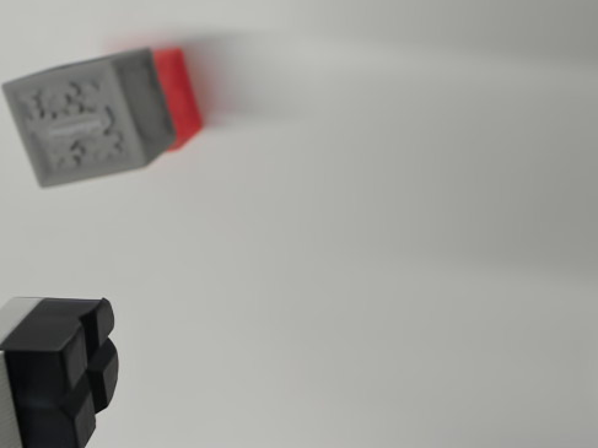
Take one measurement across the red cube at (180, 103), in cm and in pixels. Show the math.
Physical span ~ 5.9 cm
Edge pixels: (171, 48), (187, 142)
Span in pixels = sqrt((187 - 171)**2 + (142 - 48)**2) = 95 px
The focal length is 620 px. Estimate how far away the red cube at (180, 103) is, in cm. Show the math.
Distance = focal length * physical span / span in pixels = 620 * 5.9 / 95 = 38.5 cm
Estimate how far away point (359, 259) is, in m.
0.43
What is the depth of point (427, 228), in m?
0.42
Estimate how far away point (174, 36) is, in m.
0.39
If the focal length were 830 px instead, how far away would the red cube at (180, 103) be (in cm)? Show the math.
Distance = focal length * physical span / span in pixels = 830 * 5.9 / 95 = 51.5 cm
